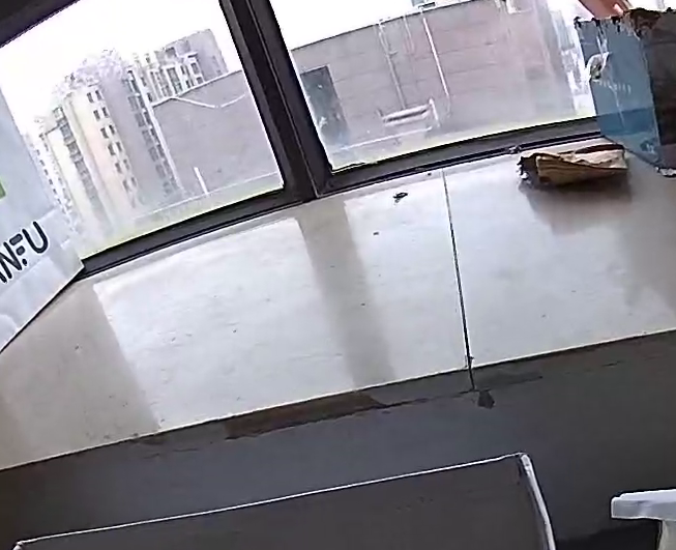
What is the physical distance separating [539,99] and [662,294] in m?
0.549

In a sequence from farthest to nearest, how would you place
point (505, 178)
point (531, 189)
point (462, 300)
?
point (505, 178) > point (531, 189) > point (462, 300)

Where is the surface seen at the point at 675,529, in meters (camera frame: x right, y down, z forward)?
(0.146, 0.100, 0.229)

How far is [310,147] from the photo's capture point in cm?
85.9

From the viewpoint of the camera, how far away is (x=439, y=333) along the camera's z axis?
368 mm

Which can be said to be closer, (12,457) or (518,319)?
(518,319)

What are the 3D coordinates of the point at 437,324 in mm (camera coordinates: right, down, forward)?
(59, 29, 379)

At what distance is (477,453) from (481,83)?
62.0cm

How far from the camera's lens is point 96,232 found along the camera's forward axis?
0.965 metres

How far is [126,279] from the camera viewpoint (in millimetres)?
793

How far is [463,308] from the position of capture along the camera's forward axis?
39.2 centimetres

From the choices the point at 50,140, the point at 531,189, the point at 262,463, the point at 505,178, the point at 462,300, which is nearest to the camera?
the point at 262,463

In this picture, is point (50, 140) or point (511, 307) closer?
point (511, 307)

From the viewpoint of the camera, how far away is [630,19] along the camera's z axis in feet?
1.705

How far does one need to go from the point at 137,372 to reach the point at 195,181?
0.507m

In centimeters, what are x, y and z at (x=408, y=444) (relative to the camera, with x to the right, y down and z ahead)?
(3.8, 9.1, 33.6)

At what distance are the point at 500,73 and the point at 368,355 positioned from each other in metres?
0.586

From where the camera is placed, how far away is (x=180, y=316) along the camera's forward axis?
1.845 feet

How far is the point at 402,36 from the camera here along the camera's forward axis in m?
0.813

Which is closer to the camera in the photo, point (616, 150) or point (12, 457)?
point (12, 457)

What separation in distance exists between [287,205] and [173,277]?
0.219m

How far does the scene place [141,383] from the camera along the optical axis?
44.2 cm

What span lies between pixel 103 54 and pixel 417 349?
0.744 metres
